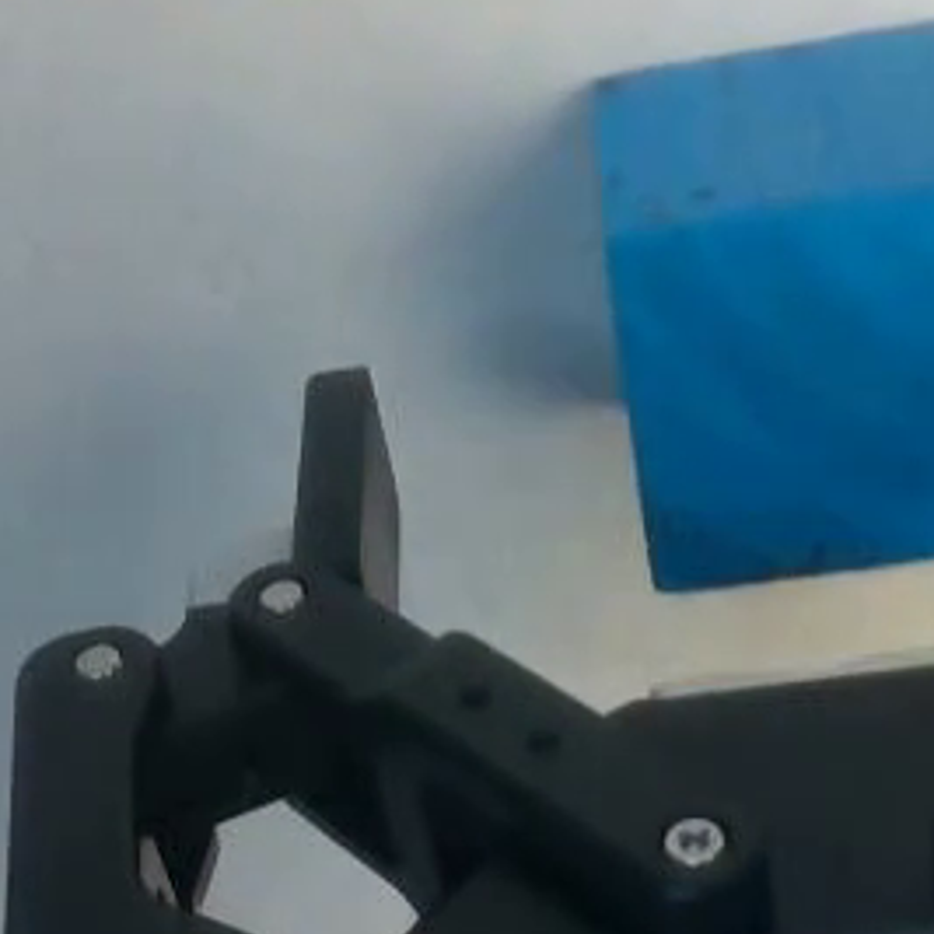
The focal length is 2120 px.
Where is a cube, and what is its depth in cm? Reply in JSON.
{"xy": [823, 306], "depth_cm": 23.8}
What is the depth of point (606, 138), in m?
0.259
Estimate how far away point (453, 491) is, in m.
0.314
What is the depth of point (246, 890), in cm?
35.9
